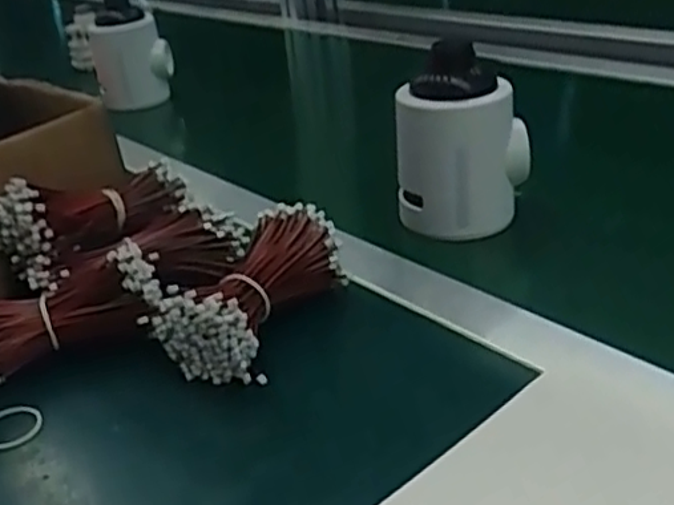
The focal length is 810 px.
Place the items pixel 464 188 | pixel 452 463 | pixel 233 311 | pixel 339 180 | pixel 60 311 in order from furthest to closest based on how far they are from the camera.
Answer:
pixel 339 180 → pixel 464 188 → pixel 60 311 → pixel 233 311 → pixel 452 463

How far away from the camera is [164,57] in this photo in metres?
0.95

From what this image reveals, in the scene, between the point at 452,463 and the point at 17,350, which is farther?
the point at 17,350

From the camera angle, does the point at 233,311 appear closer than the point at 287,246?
Yes

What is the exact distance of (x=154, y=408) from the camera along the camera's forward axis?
0.42 meters

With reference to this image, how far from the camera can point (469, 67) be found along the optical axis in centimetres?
53.2

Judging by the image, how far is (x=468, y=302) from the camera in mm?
475

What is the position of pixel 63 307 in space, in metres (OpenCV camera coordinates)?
(-0.155, 0.031, 0.450)

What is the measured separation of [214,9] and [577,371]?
1.10 meters

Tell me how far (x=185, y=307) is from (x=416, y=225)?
0.20m

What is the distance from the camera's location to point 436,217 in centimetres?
55.1

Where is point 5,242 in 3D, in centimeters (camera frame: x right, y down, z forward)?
(-20.7, -0.6, 49.6)

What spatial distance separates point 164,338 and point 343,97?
105.1 cm

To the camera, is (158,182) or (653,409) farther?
(158,182)

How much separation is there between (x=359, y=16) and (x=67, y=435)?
1.02 m

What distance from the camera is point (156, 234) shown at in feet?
1.68

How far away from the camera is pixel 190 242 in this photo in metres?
0.51

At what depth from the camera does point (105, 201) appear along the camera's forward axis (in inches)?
20.43

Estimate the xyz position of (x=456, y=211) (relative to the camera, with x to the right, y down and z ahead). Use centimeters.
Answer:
(8.0, -2.7, 54.3)

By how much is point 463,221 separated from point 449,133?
0.06 meters

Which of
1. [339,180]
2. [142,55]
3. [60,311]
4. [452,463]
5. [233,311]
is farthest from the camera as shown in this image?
[339,180]

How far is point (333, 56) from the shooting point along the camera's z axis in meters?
1.30

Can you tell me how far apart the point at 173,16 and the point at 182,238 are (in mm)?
955
